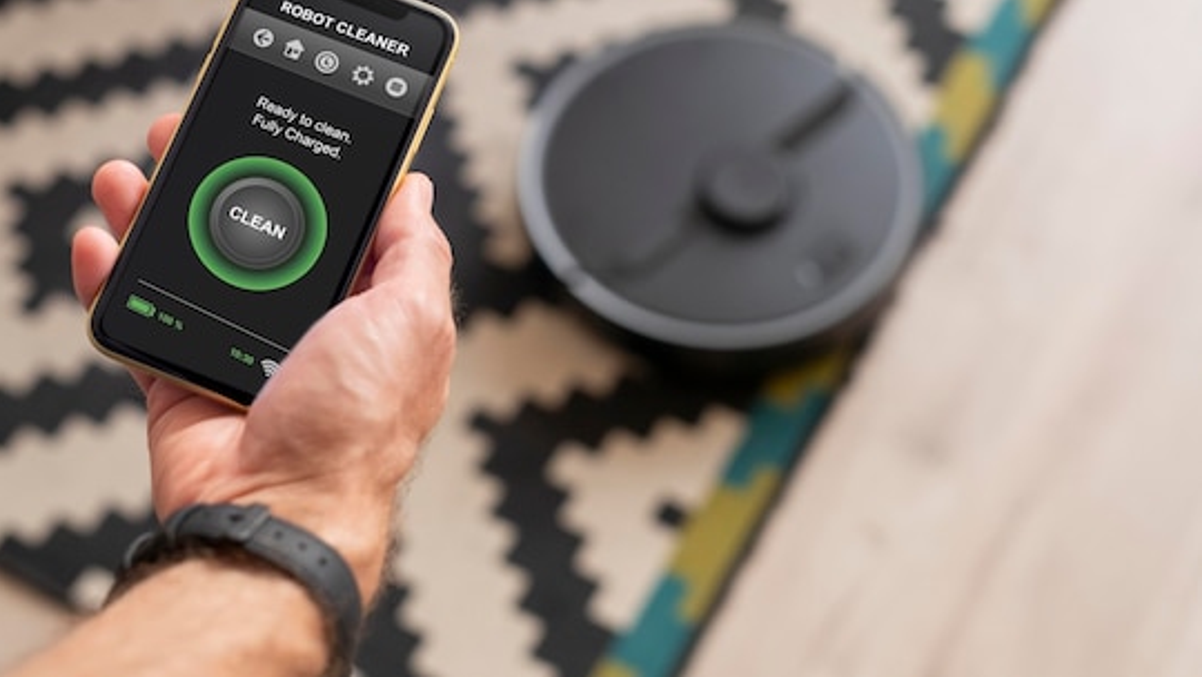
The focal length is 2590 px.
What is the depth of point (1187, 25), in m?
2.41
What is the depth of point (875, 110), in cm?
229.3
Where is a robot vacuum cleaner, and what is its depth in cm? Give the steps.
Position in the image: (720, 192)
Edge pixels: (524, 157), (915, 223)
Size in the image = √((915 - 524)² + (223 - 157)²) = 397 px
Real size ≈ 34.5 cm
Distance from the camera = focal length · real size / size in the image = 2590 · 34.5 / 397 = 225.1 cm
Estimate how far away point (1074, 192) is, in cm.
232.2
